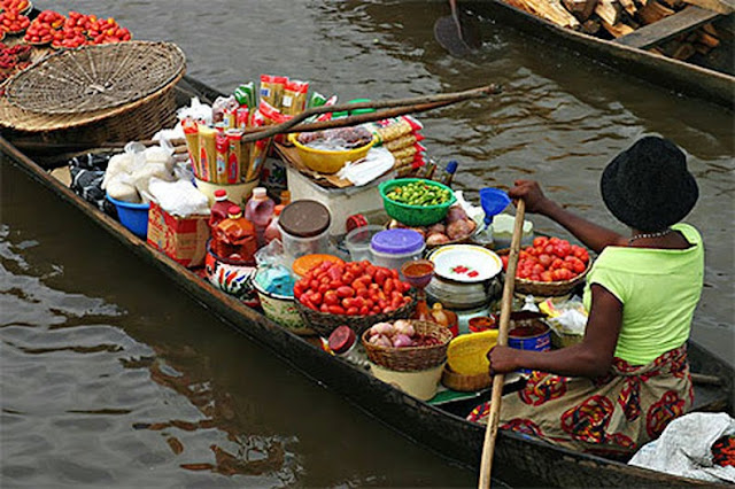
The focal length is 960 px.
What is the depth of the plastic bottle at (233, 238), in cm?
524.2
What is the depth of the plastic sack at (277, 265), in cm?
500.4
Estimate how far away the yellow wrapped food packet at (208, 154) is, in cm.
542.2
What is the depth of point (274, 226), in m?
5.297
